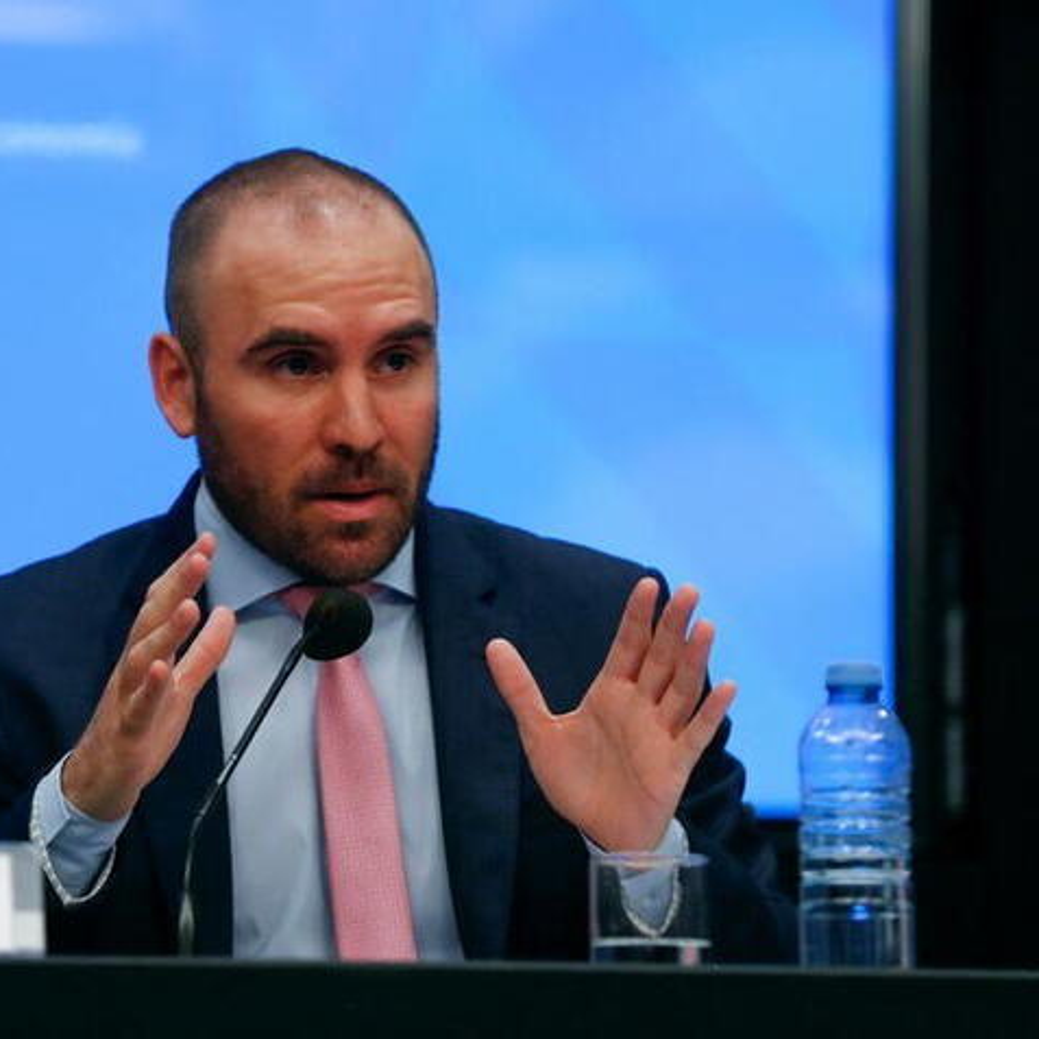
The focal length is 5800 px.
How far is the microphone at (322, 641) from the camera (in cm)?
507.4
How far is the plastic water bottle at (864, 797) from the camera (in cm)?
602.3
